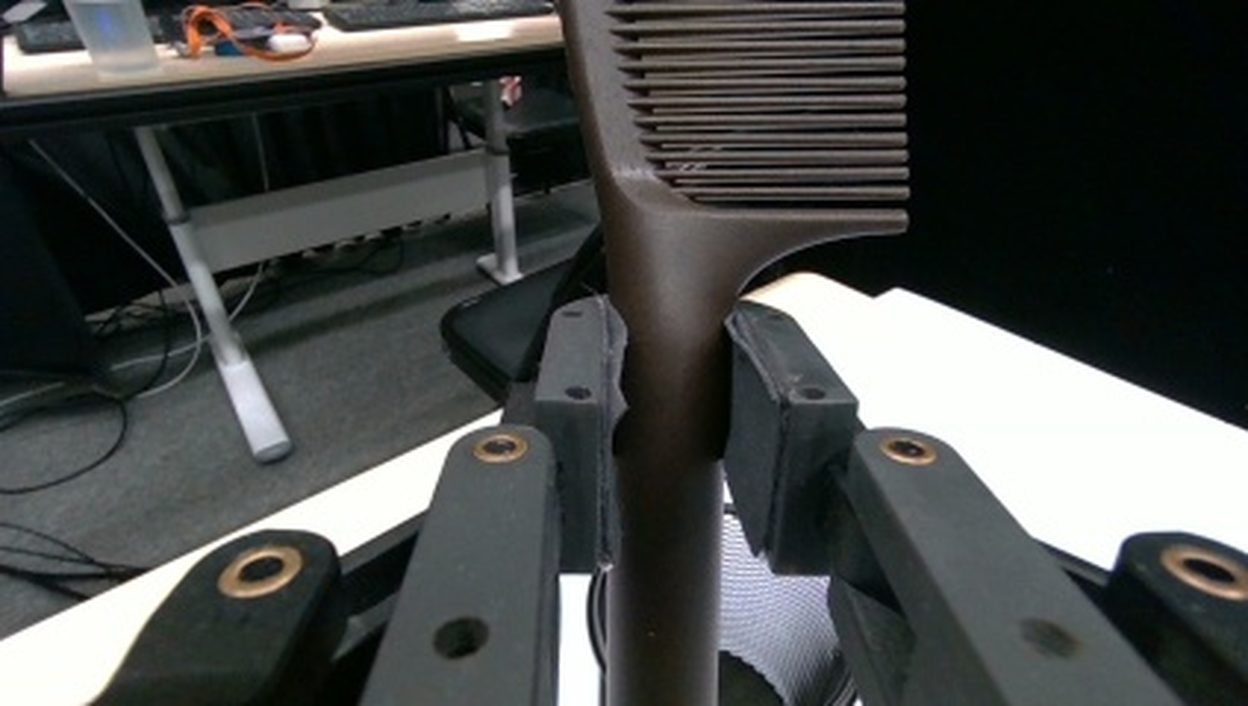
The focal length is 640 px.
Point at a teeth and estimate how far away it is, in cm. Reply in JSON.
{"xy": [763, 80], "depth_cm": 9.7}
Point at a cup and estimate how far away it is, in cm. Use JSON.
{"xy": [119, 36], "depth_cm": 83.6}
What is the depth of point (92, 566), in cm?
107.7
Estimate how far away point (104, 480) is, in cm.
123.0
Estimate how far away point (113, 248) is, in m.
1.44
